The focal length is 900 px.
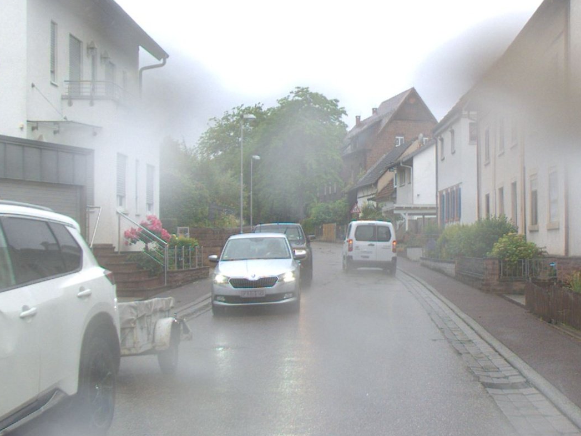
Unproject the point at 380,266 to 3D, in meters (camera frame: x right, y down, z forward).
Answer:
(3.16, 1.62, 31.45)

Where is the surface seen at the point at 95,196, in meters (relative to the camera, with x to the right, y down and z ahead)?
(-4.91, -0.51, 23.45)

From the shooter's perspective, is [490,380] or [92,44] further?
[92,44]

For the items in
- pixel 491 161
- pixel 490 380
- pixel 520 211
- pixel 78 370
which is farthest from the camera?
pixel 491 161

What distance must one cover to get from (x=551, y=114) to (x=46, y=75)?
41.6 feet

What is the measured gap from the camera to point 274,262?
55.6 feet

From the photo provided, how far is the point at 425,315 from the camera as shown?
16188 mm

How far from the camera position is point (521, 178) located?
89.1ft

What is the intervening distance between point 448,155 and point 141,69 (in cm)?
2174

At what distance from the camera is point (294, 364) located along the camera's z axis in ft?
33.6

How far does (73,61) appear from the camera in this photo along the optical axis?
24471 millimetres

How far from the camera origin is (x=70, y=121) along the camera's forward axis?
23.5 meters

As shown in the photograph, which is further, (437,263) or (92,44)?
(437,263)

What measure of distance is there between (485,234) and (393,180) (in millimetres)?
49661

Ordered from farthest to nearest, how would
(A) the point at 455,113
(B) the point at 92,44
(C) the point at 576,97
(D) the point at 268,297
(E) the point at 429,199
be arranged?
(E) the point at 429,199 → (A) the point at 455,113 → (B) the point at 92,44 → (C) the point at 576,97 → (D) the point at 268,297

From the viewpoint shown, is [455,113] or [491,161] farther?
[455,113]

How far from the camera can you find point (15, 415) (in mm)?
5283

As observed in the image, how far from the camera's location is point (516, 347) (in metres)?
11.4

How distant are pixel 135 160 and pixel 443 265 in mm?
10775

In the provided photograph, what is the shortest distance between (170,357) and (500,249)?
42.3ft

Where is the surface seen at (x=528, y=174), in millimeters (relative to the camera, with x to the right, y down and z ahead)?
(7112, -1239, 26265)

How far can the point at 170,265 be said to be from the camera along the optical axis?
77.2 feet

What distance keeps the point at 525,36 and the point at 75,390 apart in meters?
21.1
